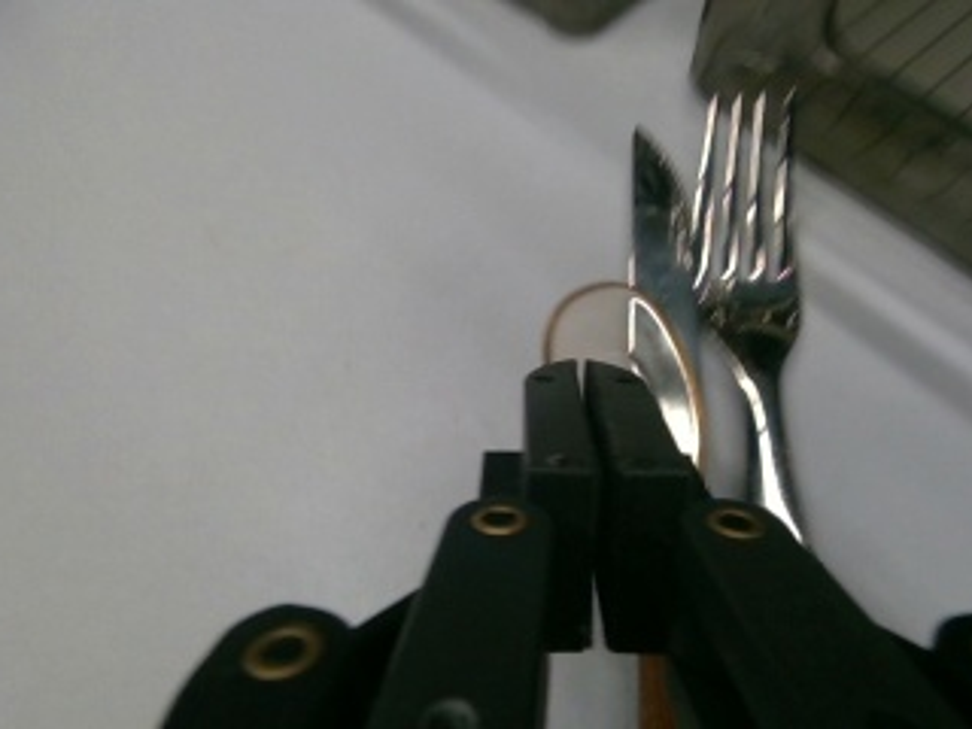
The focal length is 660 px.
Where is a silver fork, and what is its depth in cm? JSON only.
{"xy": [739, 256], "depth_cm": 15.3}
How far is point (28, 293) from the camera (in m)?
0.17
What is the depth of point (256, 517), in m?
0.13
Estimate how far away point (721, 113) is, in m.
0.17
